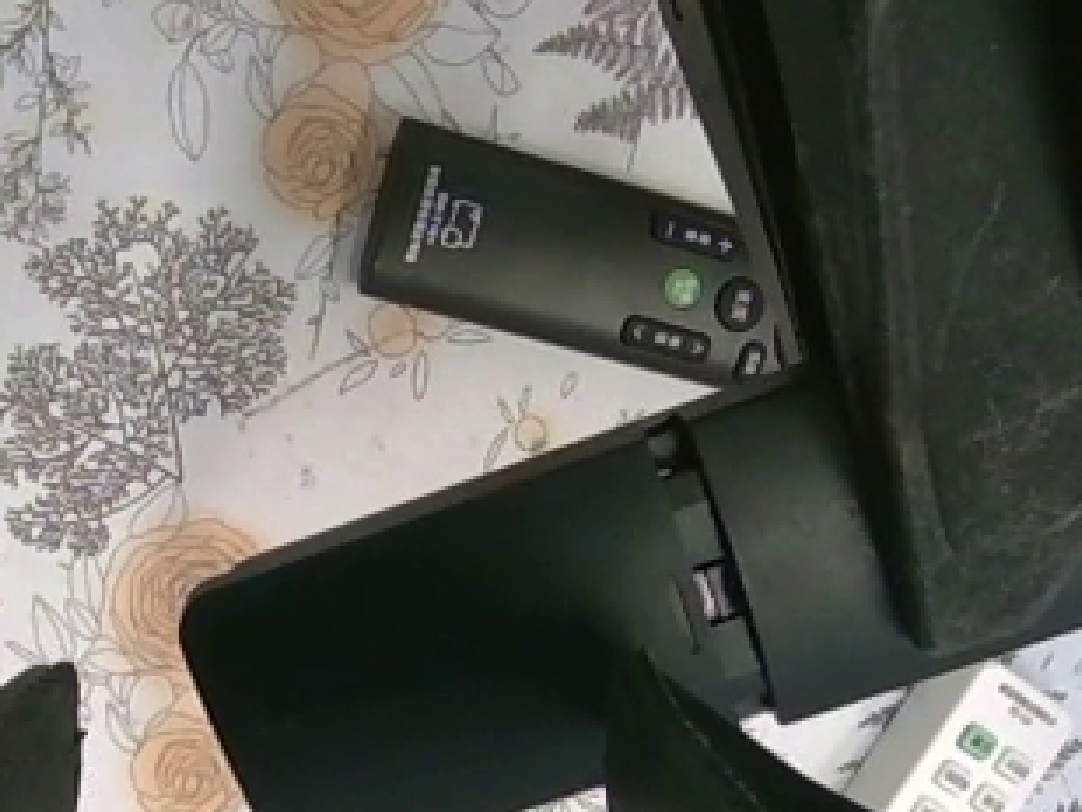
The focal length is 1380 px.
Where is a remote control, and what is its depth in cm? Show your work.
Position in the image: (488, 236)
Opposite edges: (570, 344), (615, 182)
Size in pixels = √((615 − 570)² + (344 − 182)²) = 168 px
Actual size ≈ 3.7 cm
Distance from the camera = focal length × actual size / size in pixels = 1380 × 3.7 / 168 = 30.4 cm
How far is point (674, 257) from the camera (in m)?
0.312
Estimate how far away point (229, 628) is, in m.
0.150
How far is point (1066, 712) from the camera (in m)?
0.353
